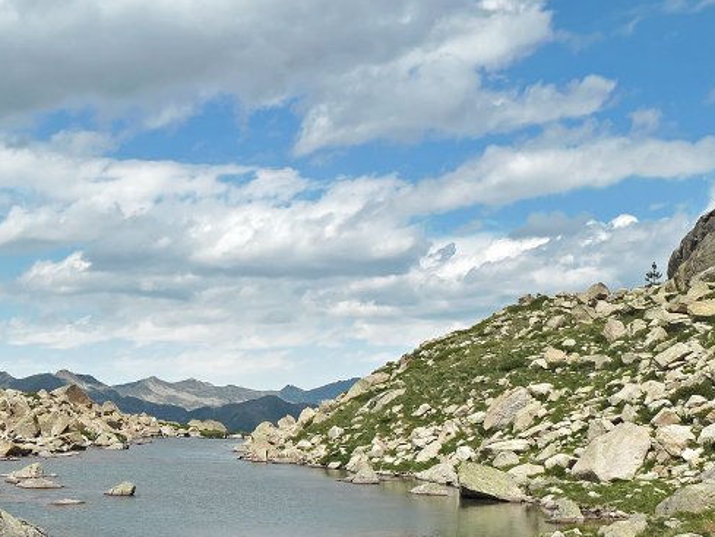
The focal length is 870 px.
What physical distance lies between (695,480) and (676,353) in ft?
76.1

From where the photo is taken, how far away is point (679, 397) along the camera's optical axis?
66.5 meters

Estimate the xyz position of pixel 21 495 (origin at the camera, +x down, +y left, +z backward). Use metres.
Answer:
(19.11, 28.29, -68.79)

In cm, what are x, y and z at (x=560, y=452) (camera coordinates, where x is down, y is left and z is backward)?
(1396, -1485, -6788)

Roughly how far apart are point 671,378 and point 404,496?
22.1 meters

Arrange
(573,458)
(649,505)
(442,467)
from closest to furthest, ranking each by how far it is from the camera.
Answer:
(649,505)
(573,458)
(442,467)

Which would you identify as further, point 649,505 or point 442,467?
point 442,467

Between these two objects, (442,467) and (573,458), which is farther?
(442,467)

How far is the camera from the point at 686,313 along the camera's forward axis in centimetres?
8457

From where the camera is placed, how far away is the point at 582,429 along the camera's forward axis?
231ft

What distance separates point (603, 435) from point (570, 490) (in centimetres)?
681

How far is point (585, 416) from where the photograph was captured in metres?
72.2

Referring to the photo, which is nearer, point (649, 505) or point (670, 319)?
point (649, 505)

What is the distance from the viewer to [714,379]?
214 feet

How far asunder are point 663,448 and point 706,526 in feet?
85.1

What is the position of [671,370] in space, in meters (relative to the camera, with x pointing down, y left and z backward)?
(8.25, -24.15, -73.00)

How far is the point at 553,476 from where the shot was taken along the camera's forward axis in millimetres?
64690

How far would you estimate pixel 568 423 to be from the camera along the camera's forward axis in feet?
237

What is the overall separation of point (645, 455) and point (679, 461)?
2332 mm

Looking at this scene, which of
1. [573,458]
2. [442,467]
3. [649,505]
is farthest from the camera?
[442,467]

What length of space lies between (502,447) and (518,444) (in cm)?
160

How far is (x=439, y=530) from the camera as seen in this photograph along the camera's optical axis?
52.4 meters

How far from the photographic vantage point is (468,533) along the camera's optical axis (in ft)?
165
